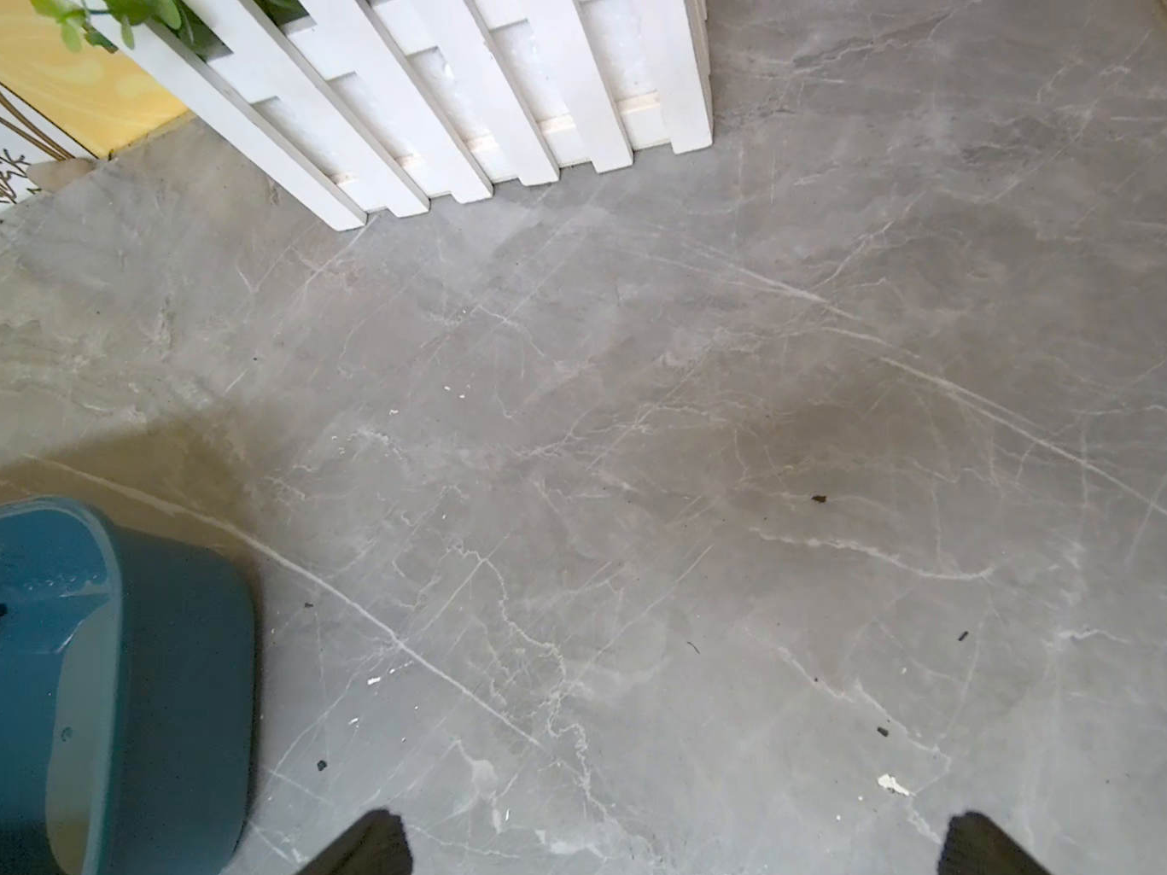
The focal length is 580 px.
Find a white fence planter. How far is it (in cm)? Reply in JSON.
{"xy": [393, 103], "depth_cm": 23.8}
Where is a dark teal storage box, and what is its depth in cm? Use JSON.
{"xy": [57, 825], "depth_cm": 26.8}
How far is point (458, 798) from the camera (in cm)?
23.0
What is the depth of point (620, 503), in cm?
24.0
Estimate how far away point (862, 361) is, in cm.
22.8
